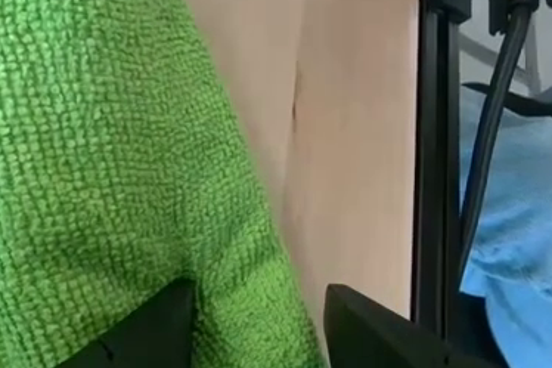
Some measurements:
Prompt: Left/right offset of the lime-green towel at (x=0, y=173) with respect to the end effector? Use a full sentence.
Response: Laterally, the lime-green towel at (x=0, y=173) lies away from the gripper tips by 5.1cm to the left.

